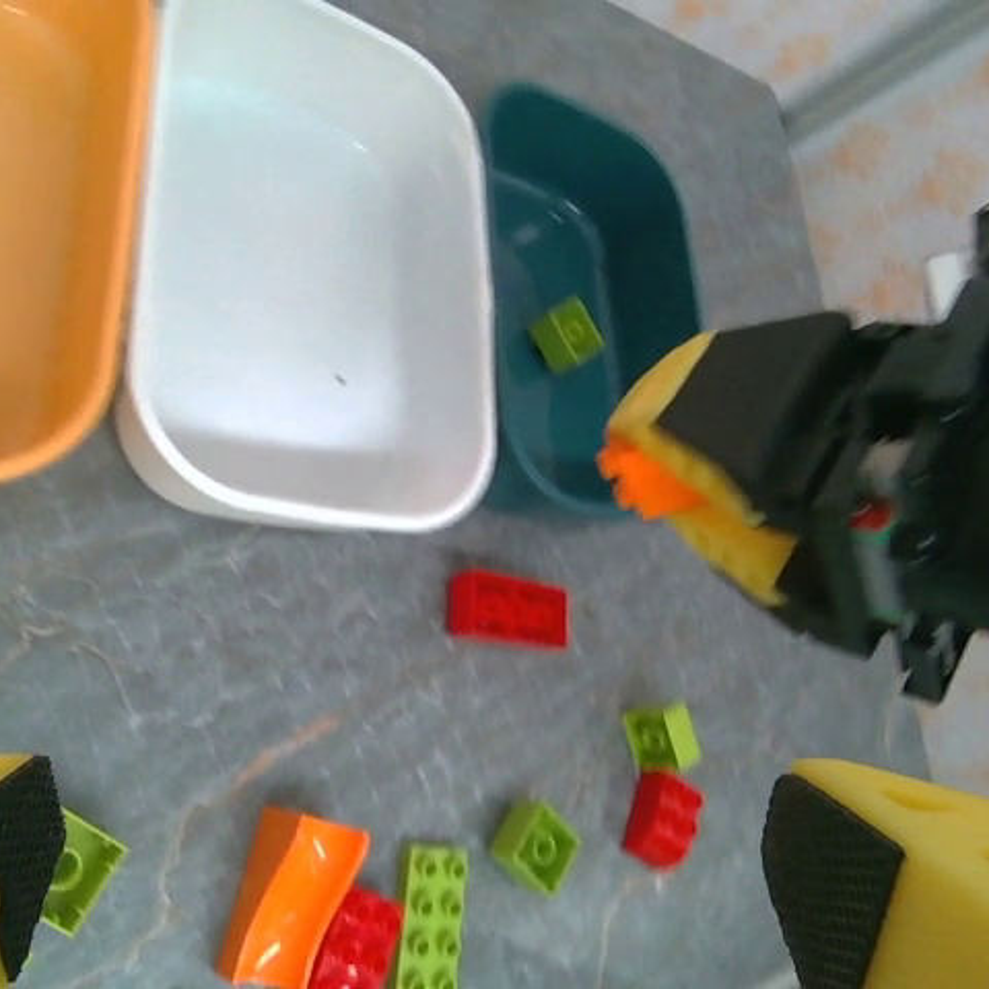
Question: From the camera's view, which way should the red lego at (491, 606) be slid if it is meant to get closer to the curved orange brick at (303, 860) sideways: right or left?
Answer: Left

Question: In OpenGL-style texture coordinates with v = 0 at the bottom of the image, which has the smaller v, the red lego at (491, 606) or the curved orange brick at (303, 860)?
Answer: The curved orange brick

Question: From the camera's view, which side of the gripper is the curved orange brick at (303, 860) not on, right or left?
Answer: Right

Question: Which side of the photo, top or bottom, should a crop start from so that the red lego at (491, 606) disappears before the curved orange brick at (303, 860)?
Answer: Top

